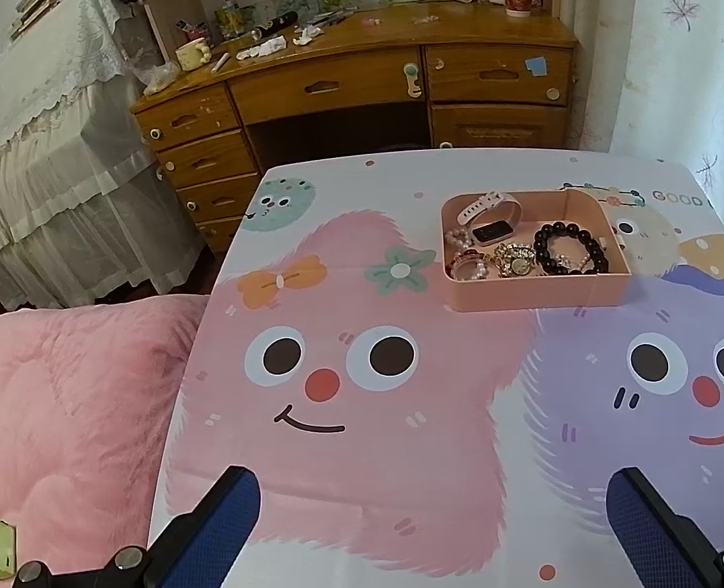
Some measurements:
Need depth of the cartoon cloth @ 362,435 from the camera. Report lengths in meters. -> 0.343 m from the camera.
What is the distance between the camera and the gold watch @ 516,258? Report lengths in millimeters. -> Somewhere near 419 mm.
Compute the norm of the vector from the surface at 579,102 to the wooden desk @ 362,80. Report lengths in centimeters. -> Around 51.6 cm, point to point.
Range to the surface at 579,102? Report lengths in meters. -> It's roughly 0.816 m from the lens.
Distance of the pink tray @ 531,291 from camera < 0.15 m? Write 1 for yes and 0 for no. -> 0
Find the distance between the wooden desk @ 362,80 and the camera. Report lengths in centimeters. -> The depth is 91.4 cm.
